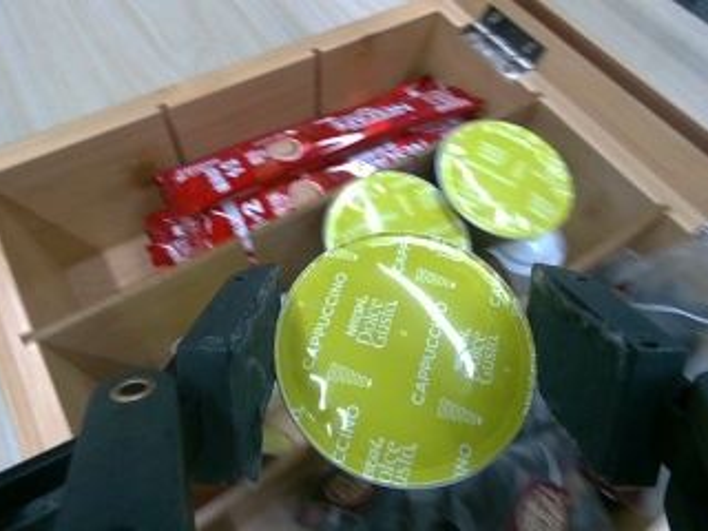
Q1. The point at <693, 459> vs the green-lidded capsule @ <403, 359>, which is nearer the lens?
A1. the point at <693, 459>

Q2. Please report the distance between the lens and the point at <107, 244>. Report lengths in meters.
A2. 0.227 m

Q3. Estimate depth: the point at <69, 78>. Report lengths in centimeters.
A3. 29.6 cm

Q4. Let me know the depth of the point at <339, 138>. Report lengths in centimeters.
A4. 20.5 cm

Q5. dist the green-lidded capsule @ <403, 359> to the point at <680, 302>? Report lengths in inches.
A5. 4.9 in

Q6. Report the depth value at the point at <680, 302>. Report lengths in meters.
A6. 0.156 m

